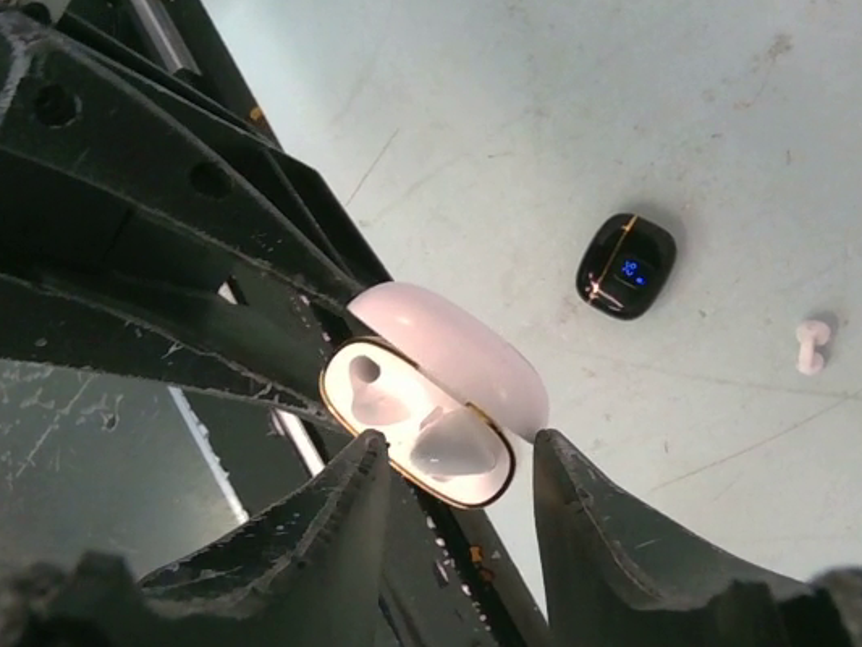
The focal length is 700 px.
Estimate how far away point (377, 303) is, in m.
0.15
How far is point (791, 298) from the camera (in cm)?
36.0
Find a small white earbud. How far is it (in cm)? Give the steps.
Position in the image: (815, 332)
Opposite edges: (813, 321), (813, 374)
Span in the image = 374 - 321 = 53 px
Physical span ≈ 2.8 cm
Depth = focal length · physical span / span in the image = 700 · 2.8 / 53 = 37.0 cm
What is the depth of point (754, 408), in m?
0.37
